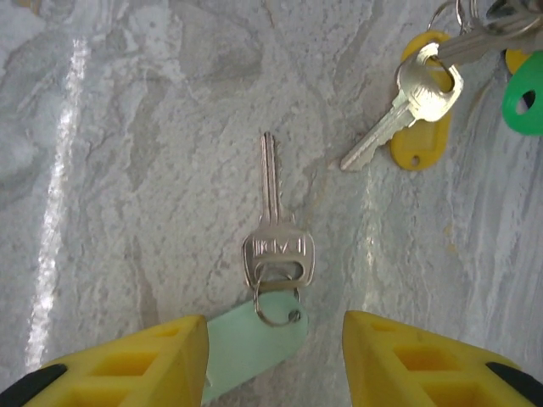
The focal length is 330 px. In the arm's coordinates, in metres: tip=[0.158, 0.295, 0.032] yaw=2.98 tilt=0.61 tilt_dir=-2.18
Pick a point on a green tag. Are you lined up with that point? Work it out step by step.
Green tag: at (526, 97)
Going straight down, the gripper lands at: (262, 316)
Error right in the image ≈ 0.056 m
Error up in the image ≈ 0.060 m
Image right, in the arm's axes = (cos(yaw), sin(yaw)) = (cos(2.98), sin(2.98)) = (-0.987, 0.161)
Image up, in the arm's axes = (-sin(yaw), cos(yaw)) = (-0.161, -0.987)
Move = error right × image right + error up × image up = 0.056 × (-0.987, 0.161) + 0.060 × (-0.161, -0.987) = (-0.065, -0.050) m
Target = tip + move = (0.158, 0.295) + (-0.065, -0.050) = (0.093, 0.245) m
Distance to move = √((-0.065)² + (-0.050)²) = 0.082 m
Lined up (within 0.02 m)? 0.082 ≥ 0.02, so no
